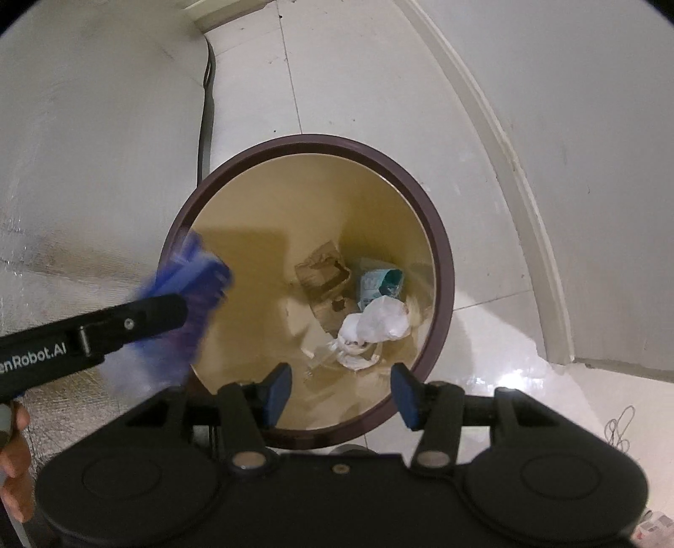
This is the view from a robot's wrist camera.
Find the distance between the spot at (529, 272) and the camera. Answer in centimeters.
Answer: I'd say 42.9 centimeters.
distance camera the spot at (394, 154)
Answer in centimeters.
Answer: Estimated at 49.8 centimeters.
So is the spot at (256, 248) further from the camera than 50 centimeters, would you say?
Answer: nope
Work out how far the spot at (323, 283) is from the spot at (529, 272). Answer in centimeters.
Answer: Straight line: 32.0 centimeters.
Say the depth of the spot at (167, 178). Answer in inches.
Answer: About 18.2 inches from the camera.
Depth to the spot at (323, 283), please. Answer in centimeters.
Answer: Estimated at 44.7 centimeters.
